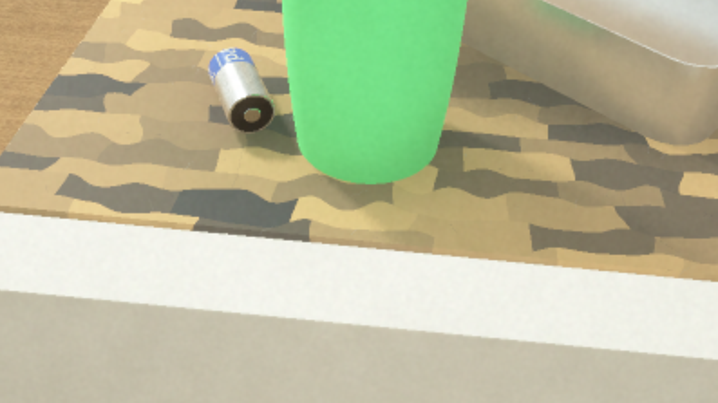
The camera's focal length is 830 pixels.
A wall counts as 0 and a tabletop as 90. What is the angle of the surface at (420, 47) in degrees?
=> 1 deg
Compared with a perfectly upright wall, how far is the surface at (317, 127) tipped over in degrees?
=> 5 deg
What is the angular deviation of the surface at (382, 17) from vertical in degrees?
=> 0 deg
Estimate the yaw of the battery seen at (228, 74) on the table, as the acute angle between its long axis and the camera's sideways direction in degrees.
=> 70 deg
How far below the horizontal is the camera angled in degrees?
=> 43 deg
